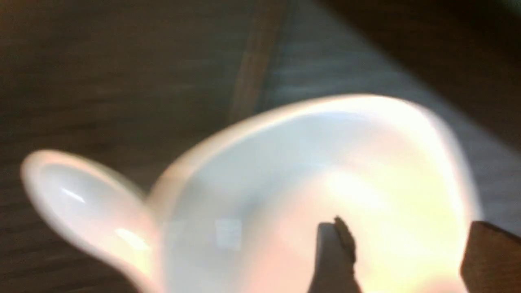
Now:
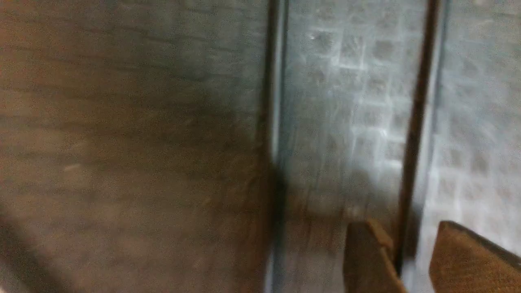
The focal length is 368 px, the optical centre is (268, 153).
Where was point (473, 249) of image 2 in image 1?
on the gripper
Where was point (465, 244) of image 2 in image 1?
on the gripper
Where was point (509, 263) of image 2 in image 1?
on the gripper
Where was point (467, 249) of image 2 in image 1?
on the gripper
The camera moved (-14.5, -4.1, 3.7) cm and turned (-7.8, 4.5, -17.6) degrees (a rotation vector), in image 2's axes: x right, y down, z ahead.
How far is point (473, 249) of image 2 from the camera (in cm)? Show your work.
Same point in image 1: it moves with the camera, so can't triangulate
Depth ≈ 9.0 cm
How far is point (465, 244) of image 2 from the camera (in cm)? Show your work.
Same point in image 1: it moves with the camera, so can't triangulate
Depth ≈ 9.3 cm
